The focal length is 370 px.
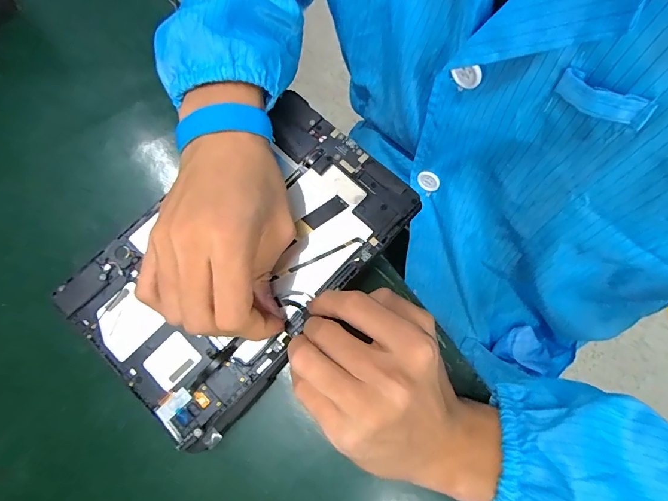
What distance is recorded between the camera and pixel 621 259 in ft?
0.697

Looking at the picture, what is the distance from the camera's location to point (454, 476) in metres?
0.223

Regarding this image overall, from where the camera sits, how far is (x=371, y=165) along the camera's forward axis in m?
0.297

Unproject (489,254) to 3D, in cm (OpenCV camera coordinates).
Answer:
(14.1, 0.4, 33.8)

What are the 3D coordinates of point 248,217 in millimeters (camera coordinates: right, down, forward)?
(-50, -19, 219)

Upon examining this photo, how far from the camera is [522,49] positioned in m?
0.177

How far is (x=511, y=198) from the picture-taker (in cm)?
26.0

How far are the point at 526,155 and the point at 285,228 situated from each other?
6.38 inches

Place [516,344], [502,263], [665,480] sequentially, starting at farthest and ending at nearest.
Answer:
[516,344]
[502,263]
[665,480]

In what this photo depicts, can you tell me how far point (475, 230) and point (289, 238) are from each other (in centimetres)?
17.1

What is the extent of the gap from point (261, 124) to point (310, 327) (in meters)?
0.144

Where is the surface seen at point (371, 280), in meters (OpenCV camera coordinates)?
(0.030, 0.024, 0.302)

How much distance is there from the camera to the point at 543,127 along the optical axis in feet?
0.680

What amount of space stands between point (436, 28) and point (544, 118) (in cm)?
8.7

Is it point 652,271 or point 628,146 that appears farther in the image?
point 652,271

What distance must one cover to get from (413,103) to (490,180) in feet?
0.270

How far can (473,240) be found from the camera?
13.15 inches

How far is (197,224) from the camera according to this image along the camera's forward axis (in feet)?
0.691

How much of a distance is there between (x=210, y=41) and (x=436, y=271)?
0.901 ft

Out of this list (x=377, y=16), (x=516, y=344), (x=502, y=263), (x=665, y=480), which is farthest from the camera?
(x=516, y=344)

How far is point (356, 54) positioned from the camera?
328 mm

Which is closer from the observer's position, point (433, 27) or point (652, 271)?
point (652, 271)
